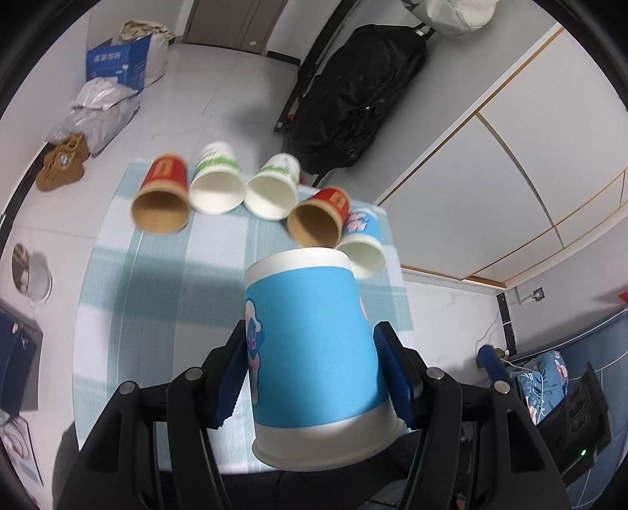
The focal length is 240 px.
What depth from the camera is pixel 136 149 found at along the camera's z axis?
27.87 inches

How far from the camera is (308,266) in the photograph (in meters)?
0.096

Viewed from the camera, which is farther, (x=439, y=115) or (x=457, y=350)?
(x=457, y=350)

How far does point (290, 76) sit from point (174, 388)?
2225mm

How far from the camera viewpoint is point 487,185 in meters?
0.444

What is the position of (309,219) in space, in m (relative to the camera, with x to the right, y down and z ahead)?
(-0.006, -0.066, 0.330)

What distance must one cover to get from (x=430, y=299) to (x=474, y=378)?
0.525 metres

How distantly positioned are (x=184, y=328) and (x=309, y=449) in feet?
0.644

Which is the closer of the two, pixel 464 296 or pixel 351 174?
pixel 351 174

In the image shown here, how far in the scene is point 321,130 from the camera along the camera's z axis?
19.71 inches

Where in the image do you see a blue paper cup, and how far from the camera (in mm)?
[314, 353], 81 mm

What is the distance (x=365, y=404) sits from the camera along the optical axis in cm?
7.5

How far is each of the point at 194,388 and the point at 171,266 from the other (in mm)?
207

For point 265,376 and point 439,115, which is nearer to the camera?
point 265,376

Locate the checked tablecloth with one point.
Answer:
(157, 298)

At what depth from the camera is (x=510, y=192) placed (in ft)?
1.481

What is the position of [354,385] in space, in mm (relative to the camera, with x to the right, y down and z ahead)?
(15, 42, 78)

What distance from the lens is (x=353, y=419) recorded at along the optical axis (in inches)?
2.78

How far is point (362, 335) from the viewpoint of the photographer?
0.092m
